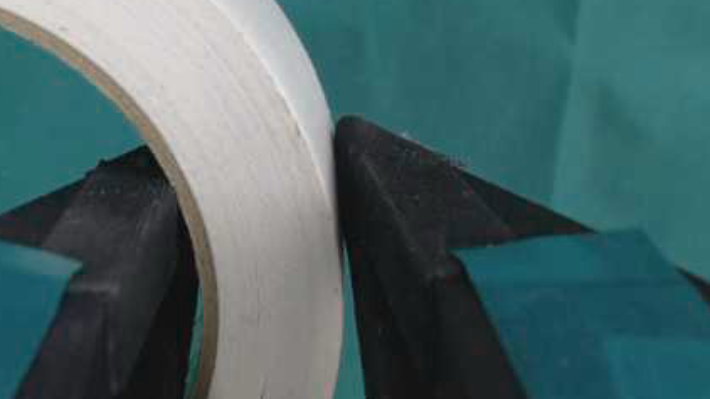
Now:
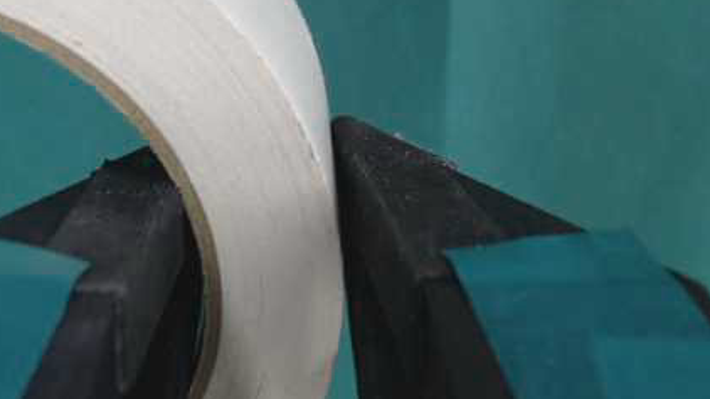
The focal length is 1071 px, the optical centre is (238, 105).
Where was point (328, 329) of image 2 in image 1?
moved
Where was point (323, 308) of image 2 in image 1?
moved
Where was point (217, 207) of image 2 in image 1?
moved
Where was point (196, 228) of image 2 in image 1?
on the gripper
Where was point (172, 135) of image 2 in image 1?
moved
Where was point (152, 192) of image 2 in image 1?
on the gripper
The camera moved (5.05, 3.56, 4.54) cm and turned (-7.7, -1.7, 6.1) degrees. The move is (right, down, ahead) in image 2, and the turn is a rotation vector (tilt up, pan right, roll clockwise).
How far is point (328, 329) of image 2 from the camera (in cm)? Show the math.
In image 1: it moved, so can't triangulate
Depth by eye ≈ 13.3 cm
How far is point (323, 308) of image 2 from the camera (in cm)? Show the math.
In image 1: it moved, so can't triangulate
Depth by eye ≈ 13.2 cm
